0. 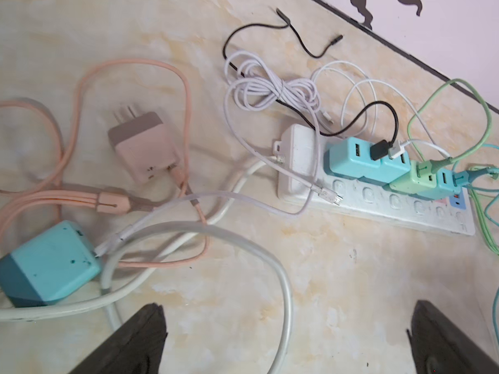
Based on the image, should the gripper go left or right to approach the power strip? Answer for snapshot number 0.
Right.
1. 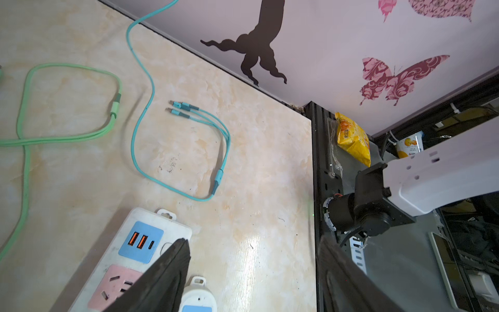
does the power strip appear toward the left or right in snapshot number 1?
Left.
